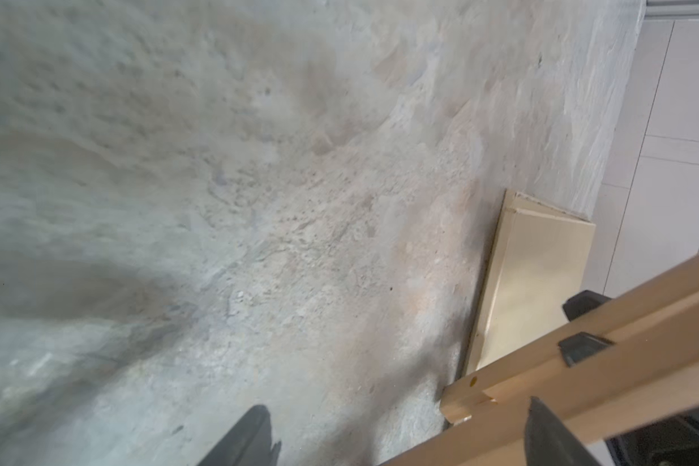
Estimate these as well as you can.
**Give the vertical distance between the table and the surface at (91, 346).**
Measured up from the table, the surface at (91, 346) is at 0.0 cm.

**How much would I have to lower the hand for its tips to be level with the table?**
The fingertips are 5.2 cm off the table.

